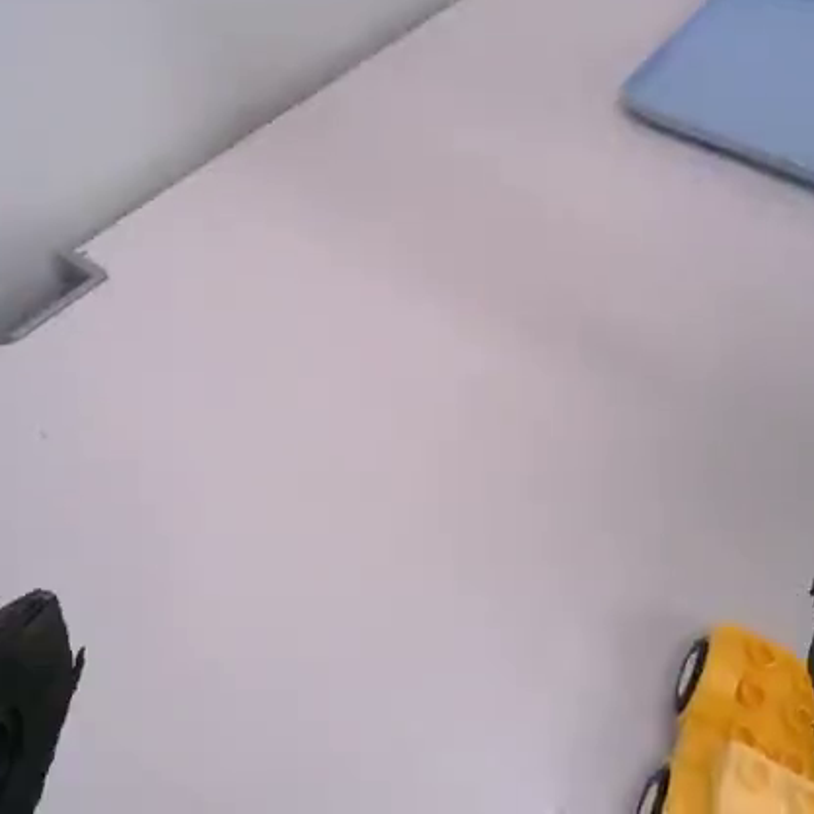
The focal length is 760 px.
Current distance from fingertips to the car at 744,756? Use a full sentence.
The car at 744,756 lies roughly 189 millimetres from the fingertips.
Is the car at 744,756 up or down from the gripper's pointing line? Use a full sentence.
To aim directly at the car at 744,756, the end effector must shift, in its own frame, down.
